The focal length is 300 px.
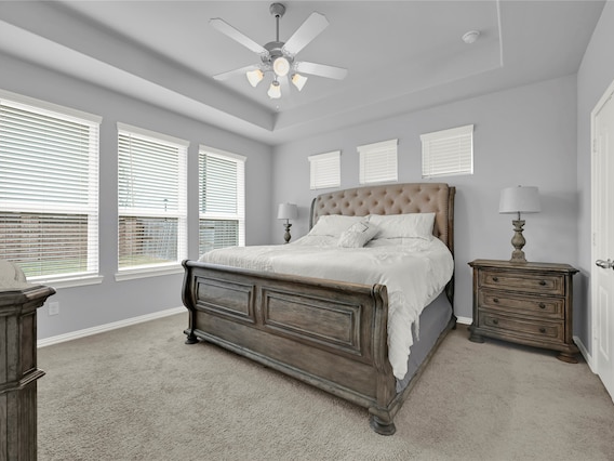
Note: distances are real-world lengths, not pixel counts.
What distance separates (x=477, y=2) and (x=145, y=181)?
3.96 metres

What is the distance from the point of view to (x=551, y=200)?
328 centimetres

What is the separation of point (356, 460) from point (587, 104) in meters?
3.49

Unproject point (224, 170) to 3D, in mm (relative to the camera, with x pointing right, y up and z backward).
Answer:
(-1361, 986, -4931)

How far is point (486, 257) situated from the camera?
3.60 metres

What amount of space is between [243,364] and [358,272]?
54.2 inches

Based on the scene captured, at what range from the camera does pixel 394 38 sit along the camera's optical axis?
3.05m

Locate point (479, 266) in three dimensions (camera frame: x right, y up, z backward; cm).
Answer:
(175, -37, -312)

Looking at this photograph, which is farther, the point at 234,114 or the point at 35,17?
the point at 234,114

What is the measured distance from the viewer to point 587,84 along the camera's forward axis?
2.80 metres

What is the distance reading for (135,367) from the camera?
251cm

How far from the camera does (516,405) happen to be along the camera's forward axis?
6.66 feet

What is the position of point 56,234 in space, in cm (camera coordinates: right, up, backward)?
(-262, -4, -311)

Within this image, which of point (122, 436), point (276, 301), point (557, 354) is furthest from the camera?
point (557, 354)

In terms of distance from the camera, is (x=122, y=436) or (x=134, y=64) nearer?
(x=122, y=436)

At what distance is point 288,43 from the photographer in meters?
2.35

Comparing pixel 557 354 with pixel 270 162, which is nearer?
pixel 557 354

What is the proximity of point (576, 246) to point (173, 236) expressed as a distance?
4.76 metres

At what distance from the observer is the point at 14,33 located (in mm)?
2439

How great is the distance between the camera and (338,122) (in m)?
4.55

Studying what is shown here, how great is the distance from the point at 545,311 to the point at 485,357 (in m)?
0.69

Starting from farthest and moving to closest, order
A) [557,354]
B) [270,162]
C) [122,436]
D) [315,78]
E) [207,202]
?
[270,162] > [207,202] > [315,78] > [557,354] > [122,436]

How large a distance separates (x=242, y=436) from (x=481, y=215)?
134 inches
